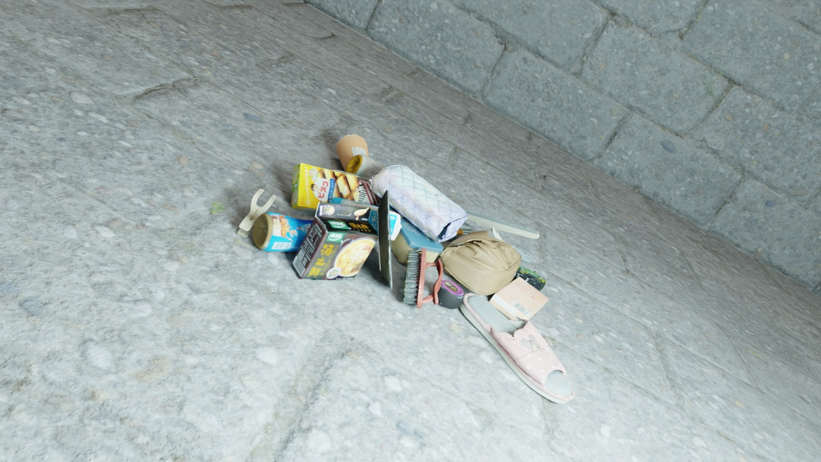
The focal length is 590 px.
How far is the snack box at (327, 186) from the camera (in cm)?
118.6
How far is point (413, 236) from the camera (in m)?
1.198
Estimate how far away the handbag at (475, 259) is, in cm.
125.5
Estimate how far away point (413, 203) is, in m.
1.192
